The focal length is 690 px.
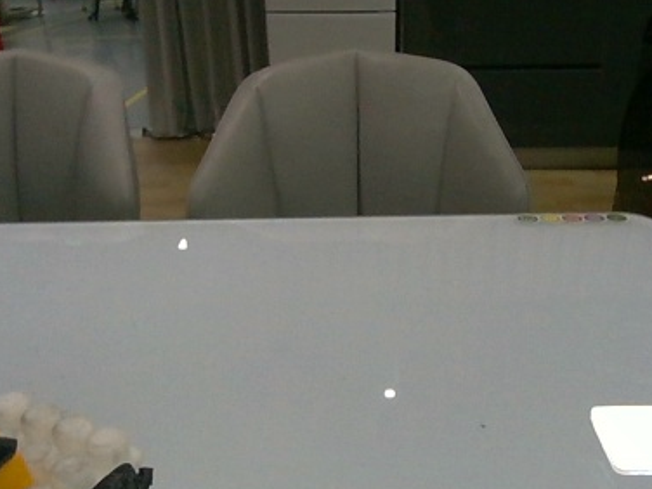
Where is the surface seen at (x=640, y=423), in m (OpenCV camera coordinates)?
(0.241, 0.137, 0.509)

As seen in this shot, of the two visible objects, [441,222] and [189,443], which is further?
[441,222]

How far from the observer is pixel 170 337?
0.640 meters

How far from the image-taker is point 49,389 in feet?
1.860

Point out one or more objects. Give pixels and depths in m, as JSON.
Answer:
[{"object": "yellow block", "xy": [0, 482], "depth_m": 0.407}]

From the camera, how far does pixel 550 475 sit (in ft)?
1.510

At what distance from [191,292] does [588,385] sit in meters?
0.399

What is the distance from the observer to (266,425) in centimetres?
51.8

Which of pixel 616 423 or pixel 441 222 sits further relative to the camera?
pixel 441 222

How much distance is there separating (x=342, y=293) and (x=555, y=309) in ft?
0.699

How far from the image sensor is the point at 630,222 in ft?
2.797

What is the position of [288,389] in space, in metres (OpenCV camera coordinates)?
(-0.031, 0.120, 0.561)

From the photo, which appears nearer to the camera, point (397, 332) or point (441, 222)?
point (397, 332)

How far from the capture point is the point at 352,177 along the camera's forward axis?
1.009 meters

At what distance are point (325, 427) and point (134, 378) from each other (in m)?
0.177

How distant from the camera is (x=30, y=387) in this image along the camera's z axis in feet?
1.870

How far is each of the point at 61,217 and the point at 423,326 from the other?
59.0cm

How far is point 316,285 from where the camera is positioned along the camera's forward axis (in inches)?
28.62
